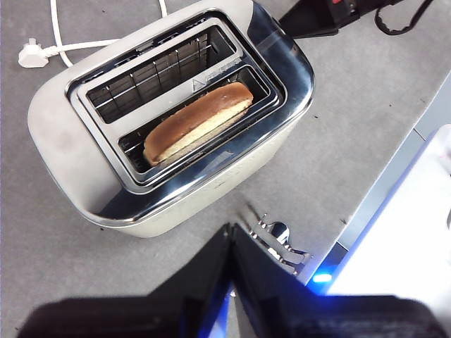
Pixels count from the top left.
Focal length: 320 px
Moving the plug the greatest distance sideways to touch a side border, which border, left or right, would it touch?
Right.
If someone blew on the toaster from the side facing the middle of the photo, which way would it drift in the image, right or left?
Left.
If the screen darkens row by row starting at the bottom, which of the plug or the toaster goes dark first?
The toaster.
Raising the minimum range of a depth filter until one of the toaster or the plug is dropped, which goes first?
The toaster.
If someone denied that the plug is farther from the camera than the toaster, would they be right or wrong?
Wrong.
